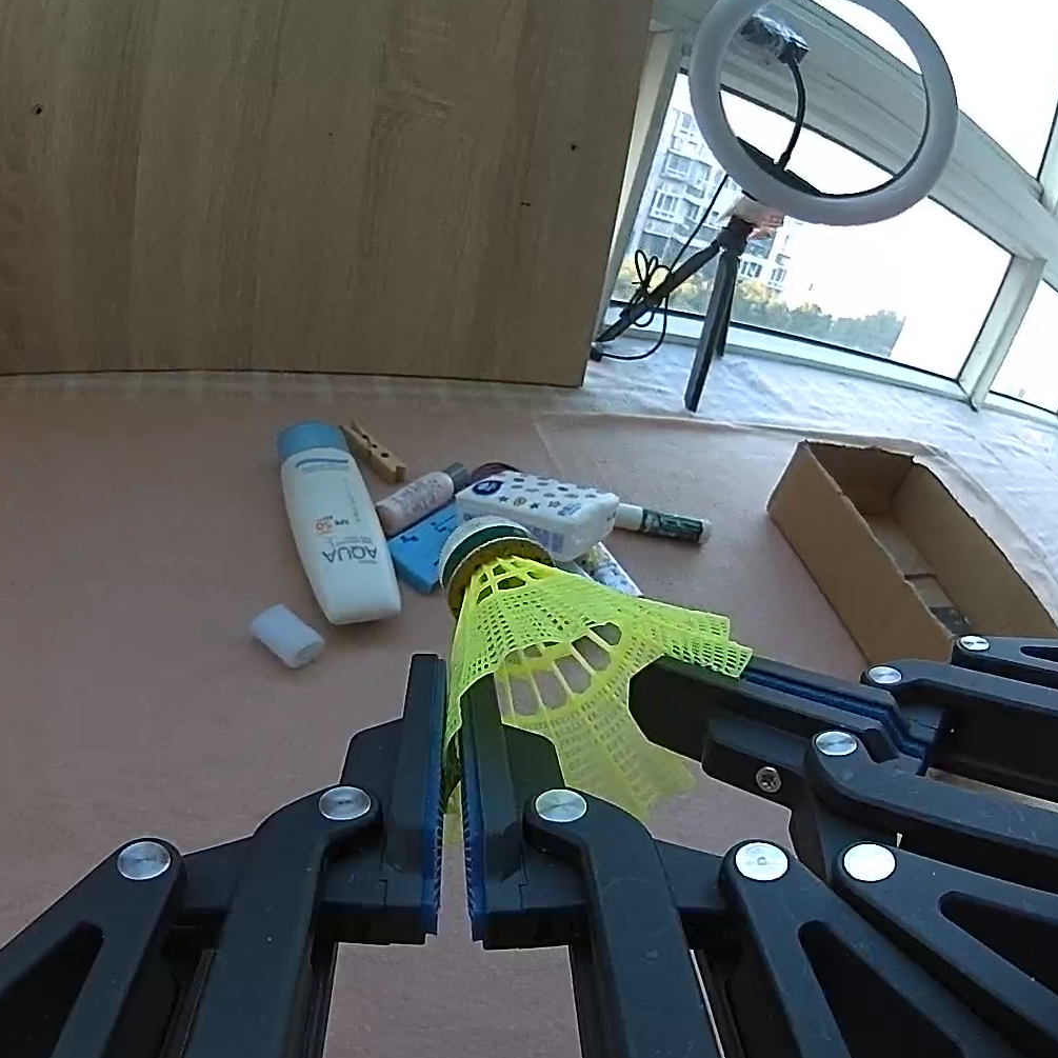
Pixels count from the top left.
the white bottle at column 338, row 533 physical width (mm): 44
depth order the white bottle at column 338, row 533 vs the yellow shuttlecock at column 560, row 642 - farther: white bottle
